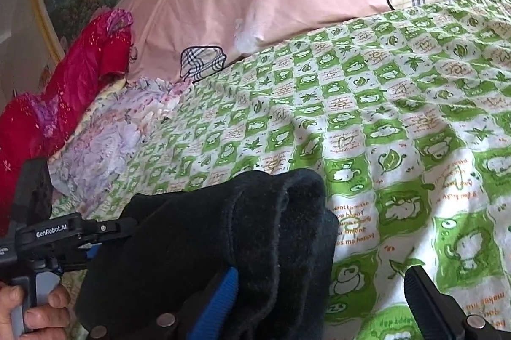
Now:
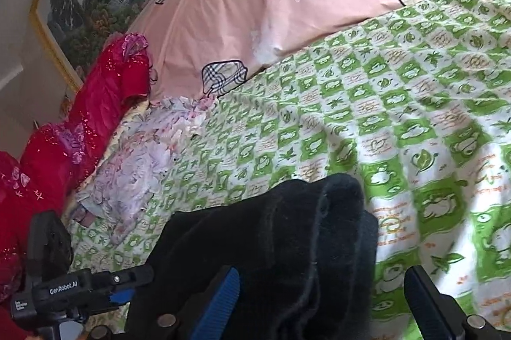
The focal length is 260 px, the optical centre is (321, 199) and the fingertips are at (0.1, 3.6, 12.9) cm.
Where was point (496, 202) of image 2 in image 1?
[464, 208]
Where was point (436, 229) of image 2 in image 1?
[397, 232]
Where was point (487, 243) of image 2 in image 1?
[451, 250]
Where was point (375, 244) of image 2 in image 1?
[333, 243]
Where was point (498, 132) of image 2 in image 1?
[472, 139]
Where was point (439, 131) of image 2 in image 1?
[410, 133]
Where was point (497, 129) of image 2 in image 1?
[471, 136]
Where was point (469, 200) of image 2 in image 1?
[435, 205]
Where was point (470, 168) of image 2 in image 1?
[439, 172]
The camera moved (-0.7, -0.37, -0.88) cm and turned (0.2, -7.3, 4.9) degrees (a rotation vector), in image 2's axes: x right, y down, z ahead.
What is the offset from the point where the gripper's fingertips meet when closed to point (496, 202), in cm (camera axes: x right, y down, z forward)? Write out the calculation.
Match in image 1: (464, 208)
Lens distortion: too large to triangulate
Estimated depth ≈ 13.9 cm
Right of the camera ≈ 11.3 cm
Down from the camera ≈ 0.2 cm
From the fingertips = (right, down, depth) − fingertips = (11.3, 0.2, 13.9) − (0.1, 3.6, 12.9) = (11.2, -3.4, 1.0) cm
Between the fingers? no
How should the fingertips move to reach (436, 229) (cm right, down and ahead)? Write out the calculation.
Match in image 1: (397, 232)
Lens distortion: small
Corrected for the turn = (397, 232) rotated by (-0.2, 7.3, -4.9) degrees = (437, 226)
Shift in y = 226 − 229 = -3 px, too small to triangulate
Estimated depth ≈ 15.9 cm
Right of the camera ≈ 7.6 cm
Down from the camera ≈ 2.0 cm
From the fingertips = (right, down, depth) − fingertips = (7.6, 2.0, 15.9) − (0.1, 3.6, 12.9) = (7.5, -1.6, 3.0) cm
Between the fingers? no
